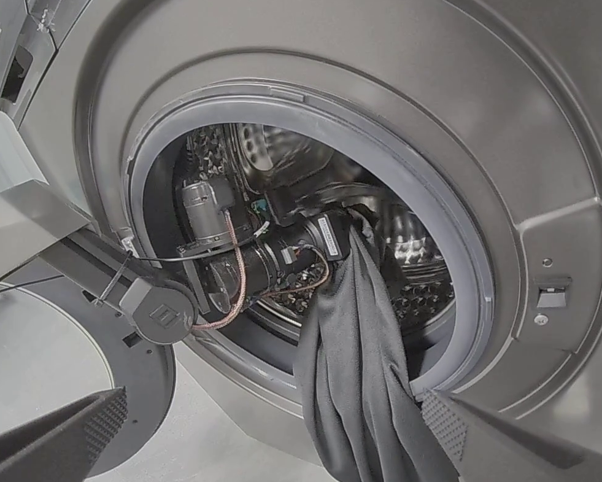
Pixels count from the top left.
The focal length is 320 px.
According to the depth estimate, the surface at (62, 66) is 19.7 centimeters from the camera.
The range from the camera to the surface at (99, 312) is 32.7 centimeters.
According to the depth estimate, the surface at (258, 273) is 26.8 centimeters from the camera.
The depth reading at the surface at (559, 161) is 11.6 centimeters.
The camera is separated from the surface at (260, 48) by 14.6 centimeters.
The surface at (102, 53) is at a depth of 18.0 centimeters.
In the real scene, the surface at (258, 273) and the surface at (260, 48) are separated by 17.6 centimeters, point to point.
